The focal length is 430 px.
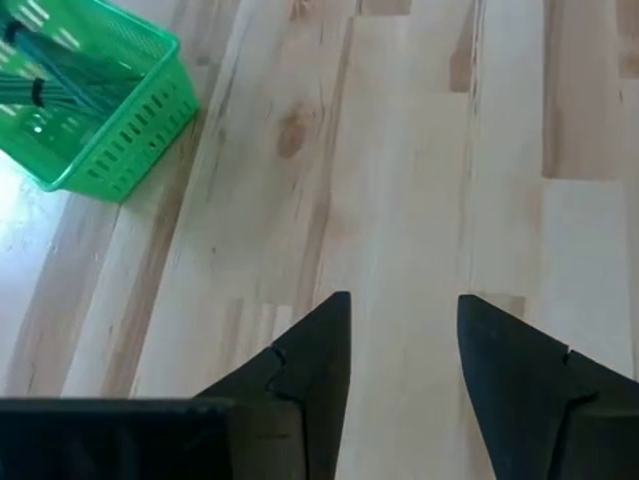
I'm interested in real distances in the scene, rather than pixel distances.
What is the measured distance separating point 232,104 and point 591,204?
23.7cm

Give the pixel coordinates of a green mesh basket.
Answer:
(135,144)

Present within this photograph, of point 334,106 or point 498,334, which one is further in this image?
point 334,106

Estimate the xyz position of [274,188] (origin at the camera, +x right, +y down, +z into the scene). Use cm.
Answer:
(-2.7, -3.2, 27.6)

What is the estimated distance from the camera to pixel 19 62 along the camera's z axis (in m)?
0.327

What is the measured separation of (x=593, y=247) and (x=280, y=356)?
21.1cm

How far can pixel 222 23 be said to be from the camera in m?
0.334

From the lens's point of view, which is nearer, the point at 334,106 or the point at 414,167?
the point at 414,167

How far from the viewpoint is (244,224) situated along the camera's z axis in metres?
0.273

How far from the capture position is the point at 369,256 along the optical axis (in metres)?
0.247

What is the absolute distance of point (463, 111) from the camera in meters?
0.261

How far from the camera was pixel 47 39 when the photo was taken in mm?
294

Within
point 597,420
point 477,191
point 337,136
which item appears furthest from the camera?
point 337,136

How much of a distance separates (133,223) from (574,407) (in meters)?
0.287

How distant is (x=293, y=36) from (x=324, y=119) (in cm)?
7.6

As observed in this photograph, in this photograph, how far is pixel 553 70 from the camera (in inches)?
10.09

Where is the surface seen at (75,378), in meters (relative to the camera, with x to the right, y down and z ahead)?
(-0.143, 0.081, 0.267)

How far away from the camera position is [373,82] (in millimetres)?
284
